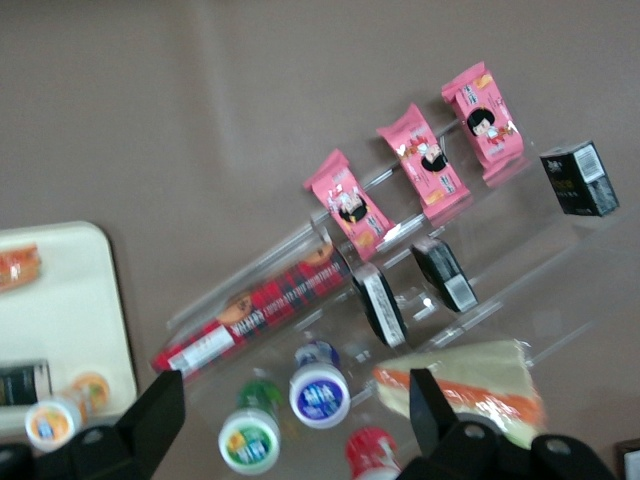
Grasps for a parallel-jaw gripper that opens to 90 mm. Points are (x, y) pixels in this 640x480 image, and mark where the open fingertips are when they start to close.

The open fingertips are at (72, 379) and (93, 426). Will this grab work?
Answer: Yes

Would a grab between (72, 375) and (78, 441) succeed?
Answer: Yes

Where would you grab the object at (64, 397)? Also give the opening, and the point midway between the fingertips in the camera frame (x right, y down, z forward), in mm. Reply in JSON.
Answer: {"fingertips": [[44, 388], [86, 431]], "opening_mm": 75, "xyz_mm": [-321, 210, 474]}

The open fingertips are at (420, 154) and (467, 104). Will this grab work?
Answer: No

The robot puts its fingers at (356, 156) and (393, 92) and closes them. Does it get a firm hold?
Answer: No

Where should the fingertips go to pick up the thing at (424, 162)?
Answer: [[395, 191], [443, 142]]

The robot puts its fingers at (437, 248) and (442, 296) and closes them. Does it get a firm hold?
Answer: No

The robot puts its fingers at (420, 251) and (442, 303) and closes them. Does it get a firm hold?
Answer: No

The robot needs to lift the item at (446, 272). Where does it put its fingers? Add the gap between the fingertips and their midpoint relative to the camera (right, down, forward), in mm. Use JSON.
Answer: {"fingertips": [[418, 285], [461, 260]], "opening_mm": 53, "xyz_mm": [124, 35, 411]}

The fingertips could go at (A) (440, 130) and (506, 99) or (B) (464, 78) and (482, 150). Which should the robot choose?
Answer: A

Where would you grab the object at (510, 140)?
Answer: [[442, 133], [511, 112]]

